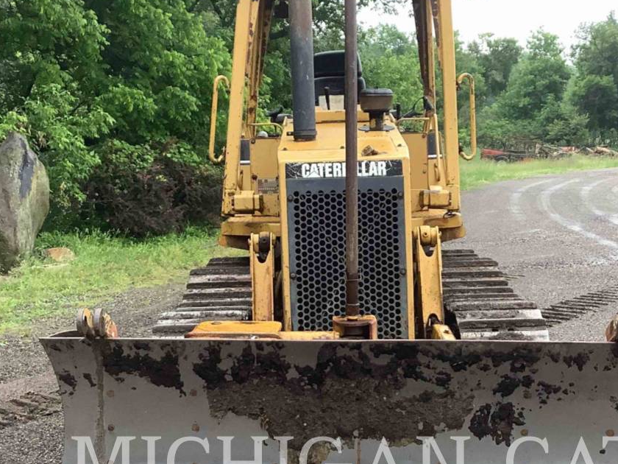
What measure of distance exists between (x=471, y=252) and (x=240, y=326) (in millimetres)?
2665

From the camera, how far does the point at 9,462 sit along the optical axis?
160 inches

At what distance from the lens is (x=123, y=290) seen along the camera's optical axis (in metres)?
9.12

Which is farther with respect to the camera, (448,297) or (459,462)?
(448,297)

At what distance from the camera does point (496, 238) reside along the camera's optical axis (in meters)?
13.5

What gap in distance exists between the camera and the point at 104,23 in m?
13.4

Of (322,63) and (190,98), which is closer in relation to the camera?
(322,63)

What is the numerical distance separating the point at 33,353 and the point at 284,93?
10.5 metres

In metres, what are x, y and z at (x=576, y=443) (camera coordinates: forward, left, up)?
(2.99, -1.07, -0.85)

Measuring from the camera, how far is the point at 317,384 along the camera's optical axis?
9.92 ft

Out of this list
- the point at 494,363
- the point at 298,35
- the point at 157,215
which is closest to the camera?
the point at 494,363

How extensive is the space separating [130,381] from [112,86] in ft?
34.9

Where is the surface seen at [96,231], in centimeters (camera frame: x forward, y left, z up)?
(1285, 353, 0)

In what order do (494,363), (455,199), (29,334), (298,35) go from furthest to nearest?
(29,334), (455,199), (298,35), (494,363)

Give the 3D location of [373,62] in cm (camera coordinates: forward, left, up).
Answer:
(1926, -163, 424)

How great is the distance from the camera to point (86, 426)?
10.3 feet

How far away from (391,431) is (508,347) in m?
0.58

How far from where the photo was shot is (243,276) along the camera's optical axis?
185 inches

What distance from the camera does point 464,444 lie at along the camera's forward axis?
303 centimetres

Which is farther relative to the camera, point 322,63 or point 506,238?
point 506,238

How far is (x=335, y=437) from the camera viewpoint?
305 cm

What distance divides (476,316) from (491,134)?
4567 centimetres

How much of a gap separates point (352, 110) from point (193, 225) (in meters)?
11.0
